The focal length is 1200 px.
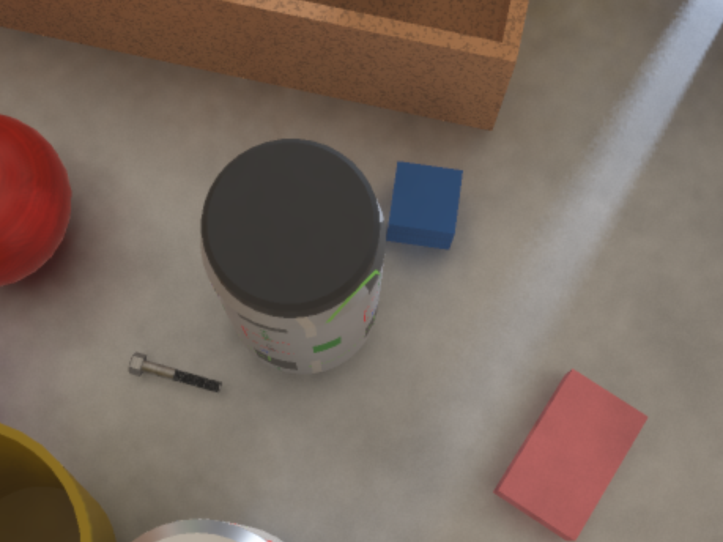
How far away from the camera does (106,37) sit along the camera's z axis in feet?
1.64

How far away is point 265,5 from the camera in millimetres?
439

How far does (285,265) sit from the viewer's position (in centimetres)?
36.4

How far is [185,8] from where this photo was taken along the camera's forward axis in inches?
17.88

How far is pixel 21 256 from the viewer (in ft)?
1.47

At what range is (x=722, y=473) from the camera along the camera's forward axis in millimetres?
477

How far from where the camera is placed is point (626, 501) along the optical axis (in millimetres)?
475
